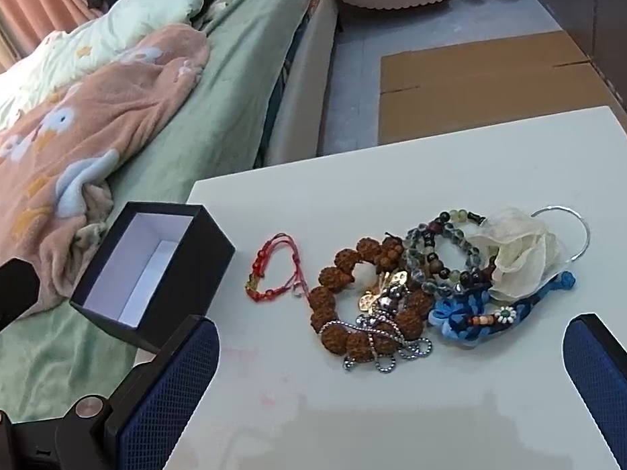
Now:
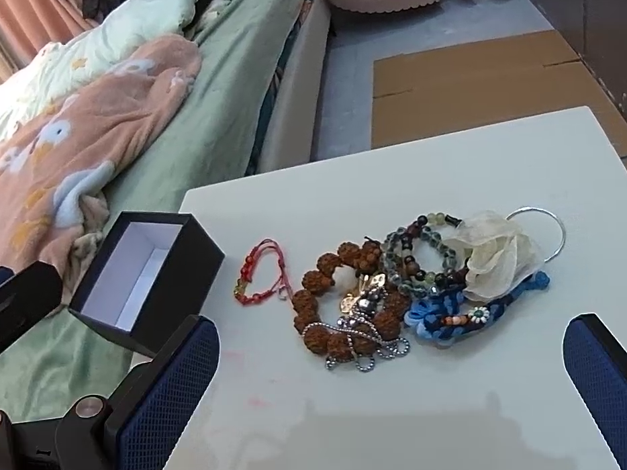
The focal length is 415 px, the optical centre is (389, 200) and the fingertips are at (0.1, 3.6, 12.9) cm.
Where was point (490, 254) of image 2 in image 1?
[517, 253]
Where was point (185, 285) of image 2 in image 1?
[194, 279]
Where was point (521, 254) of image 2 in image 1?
[549, 253]
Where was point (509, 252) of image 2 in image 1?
[538, 250]
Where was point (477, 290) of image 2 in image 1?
[504, 289]
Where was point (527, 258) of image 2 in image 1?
[554, 257]
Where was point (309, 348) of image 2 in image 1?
[326, 348]
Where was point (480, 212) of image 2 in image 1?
[504, 209]
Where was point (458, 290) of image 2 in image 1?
[483, 289]
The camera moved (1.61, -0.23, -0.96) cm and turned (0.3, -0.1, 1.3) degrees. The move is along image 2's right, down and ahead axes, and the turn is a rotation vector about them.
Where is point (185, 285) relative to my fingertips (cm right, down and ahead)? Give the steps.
Match in image 1: (194, 279)
Lens distortion: too large to triangulate
Depth by eye ≈ 30.5 cm
Right of the camera ≈ -16.7 cm
Down from the camera ≈ 6.9 cm
Offset = (right, down, depth) - fingertips = (-16.7, 6.9, 30.5) - (0.1, 3.6, 12.9) = (-16.8, 3.3, 17.6) cm
Between the fingers? no
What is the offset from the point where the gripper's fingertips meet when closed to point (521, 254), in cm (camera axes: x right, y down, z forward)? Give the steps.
Match in image 1: (549, 253)
Lens distortion: too large to triangulate
Depth by eye ≈ 25.3 cm
Right of the camera ≈ 8.4 cm
Down from the camera ≈ 3.4 cm
Offset = (right, down, depth) - fingertips = (8.4, 3.4, 25.3) - (0.1, 3.6, 12.9) = (8.3, -0.2, 12.4) cm
Between the fingers? no
